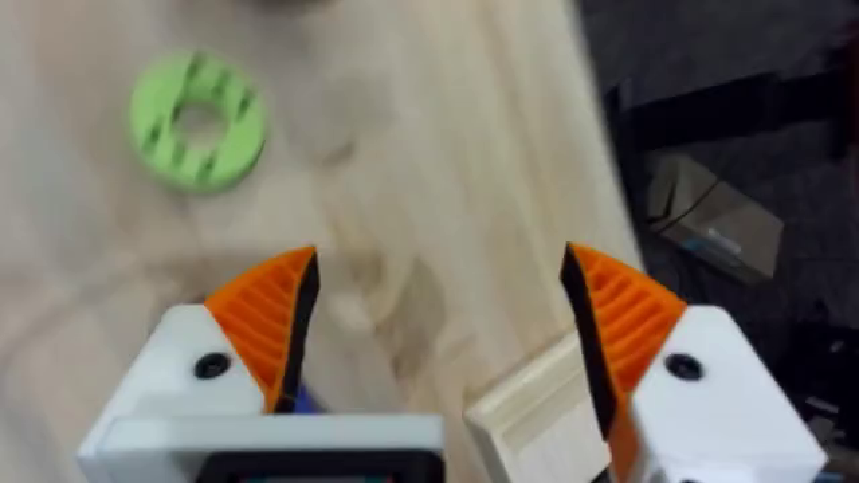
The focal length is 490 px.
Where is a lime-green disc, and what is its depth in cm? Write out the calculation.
Location: (189, 79)
Opposite edges: (150, 169), (242, 77)
Apparent size = sqrt((242 - 150)^2 + (169 - 77)^2) = 130 px
Actual size ≈ 9.2 cm
Depth = focal length * actual size / apparent size = 490 * 9.2 / 130 = 34.7 cm
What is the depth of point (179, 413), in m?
0.112
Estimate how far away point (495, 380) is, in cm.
49.3
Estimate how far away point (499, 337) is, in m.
0.494
